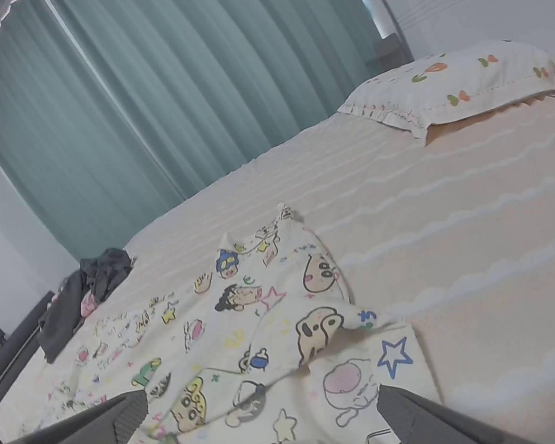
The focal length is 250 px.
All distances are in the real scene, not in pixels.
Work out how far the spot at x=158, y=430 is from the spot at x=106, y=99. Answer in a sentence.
My estimate is 2030 mm.

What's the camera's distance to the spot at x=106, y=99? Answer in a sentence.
It's roughly 1465 mm from the lens.

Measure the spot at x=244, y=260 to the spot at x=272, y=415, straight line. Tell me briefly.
roughly 224 mm

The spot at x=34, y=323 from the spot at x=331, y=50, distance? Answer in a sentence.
My estimate is 3162 mm.

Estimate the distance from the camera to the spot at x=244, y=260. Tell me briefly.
Looks like 338 mm.

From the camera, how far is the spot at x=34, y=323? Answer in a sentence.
The depth is 1473 mm.

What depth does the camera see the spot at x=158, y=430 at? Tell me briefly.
144 mm from the camera.

